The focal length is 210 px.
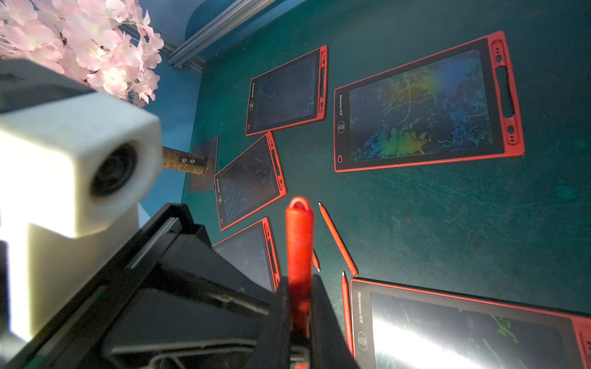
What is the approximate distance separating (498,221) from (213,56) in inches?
31.61

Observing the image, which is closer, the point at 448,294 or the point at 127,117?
the point at 127,117

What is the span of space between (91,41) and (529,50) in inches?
20.59

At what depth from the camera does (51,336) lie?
0.07 m

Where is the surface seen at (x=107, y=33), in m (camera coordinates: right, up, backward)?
(-0.238, 0.163, -0.260)

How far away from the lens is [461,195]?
0.25 m

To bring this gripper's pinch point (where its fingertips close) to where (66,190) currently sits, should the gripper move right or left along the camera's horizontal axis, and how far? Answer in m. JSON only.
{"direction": "left", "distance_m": 0.057}

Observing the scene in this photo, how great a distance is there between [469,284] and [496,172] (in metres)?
0.12

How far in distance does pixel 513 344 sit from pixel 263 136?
0.47m

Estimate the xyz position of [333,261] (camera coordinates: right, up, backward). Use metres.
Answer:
(0.060, -0.131, -0.330)

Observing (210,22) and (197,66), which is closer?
(210,22)

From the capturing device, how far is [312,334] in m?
0.07

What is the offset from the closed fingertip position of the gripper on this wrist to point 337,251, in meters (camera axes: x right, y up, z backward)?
(0.065, -0.066, -0.234)

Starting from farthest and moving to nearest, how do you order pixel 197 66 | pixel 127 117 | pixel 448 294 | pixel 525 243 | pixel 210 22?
pixel 197 66 > pixel 210 22 > pixel 448 294 > pixel 525 243 > pixel 127 117

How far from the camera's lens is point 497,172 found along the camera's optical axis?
9.16 inches

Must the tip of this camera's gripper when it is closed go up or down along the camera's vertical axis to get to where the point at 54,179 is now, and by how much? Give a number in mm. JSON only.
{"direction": "up", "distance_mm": 49}

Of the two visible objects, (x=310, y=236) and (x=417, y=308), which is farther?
(x=417, y=308)

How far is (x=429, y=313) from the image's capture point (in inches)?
9.76

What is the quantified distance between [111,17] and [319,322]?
38.5cm

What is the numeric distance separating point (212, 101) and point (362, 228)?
0.57m

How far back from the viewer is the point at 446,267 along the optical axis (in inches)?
9.68

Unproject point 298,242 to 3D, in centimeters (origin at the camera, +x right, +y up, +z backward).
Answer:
(0.1, -2.3, -7.5)

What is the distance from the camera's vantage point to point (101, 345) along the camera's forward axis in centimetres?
7.7

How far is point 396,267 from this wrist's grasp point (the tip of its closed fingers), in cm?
23.5

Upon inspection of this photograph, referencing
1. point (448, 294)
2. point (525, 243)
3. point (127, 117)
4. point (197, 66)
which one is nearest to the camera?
point (127, 117)

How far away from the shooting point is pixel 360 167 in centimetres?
32.8

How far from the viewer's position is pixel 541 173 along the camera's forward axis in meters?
0.21
